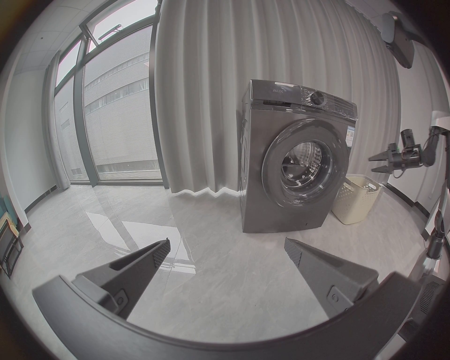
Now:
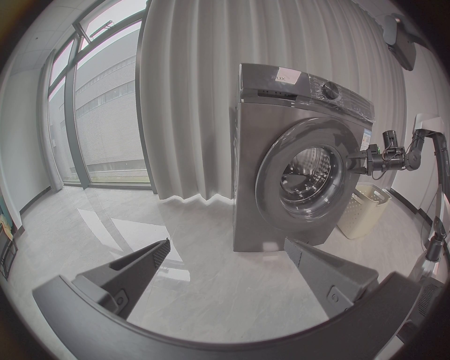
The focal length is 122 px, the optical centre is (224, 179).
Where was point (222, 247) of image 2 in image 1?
[232, 230]
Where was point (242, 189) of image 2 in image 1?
[251, 174]
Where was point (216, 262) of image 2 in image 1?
[228, 242]
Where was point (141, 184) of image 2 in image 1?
[152, 180]
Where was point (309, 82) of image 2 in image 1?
[300, 92]
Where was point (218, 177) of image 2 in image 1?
[226, 171]
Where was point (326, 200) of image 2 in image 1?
[321, 186]
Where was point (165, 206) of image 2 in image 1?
[177, 199]
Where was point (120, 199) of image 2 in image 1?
[132, 194]
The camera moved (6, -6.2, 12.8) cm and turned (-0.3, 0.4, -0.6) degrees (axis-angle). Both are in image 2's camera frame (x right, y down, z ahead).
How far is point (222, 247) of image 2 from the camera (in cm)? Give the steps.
Same point in image 1: (232, 230)
Lens distortion: too large to triangulate
Estimated depth ≈ 67.2 cm
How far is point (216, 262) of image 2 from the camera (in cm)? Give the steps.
Same point in image 1: (228, 242)
Lens distortion: too large to triangulate
Estimated depth ≈ 58.1 cm
